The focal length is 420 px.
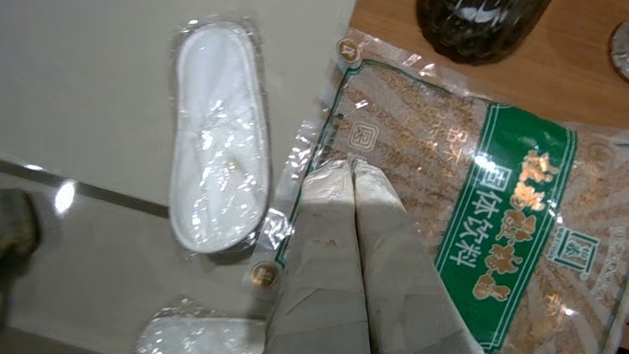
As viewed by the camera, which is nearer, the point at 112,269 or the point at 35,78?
the point at 35,78

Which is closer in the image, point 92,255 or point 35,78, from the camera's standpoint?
point 35,78

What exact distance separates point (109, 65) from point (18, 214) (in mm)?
320

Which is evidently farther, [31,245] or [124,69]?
[31,245]

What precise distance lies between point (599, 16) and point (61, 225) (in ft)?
2.54

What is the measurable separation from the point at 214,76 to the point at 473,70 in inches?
11.16

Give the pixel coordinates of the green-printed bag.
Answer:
[480,192]

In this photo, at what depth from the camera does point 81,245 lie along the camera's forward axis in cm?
67.8

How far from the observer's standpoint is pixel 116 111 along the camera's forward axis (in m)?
0.52

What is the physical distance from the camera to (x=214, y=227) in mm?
443

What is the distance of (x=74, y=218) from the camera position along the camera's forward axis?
686mm

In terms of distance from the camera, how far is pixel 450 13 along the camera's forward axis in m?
0.35

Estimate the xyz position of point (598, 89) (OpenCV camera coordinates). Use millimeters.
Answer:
(259, -80, 379)

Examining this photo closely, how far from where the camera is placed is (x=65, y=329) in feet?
2.14

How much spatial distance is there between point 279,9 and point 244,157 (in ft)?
0.71

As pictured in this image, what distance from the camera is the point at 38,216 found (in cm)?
68.6

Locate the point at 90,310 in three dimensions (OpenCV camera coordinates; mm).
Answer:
(-357, 214, 658)

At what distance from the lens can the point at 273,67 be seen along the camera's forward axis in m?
0.53
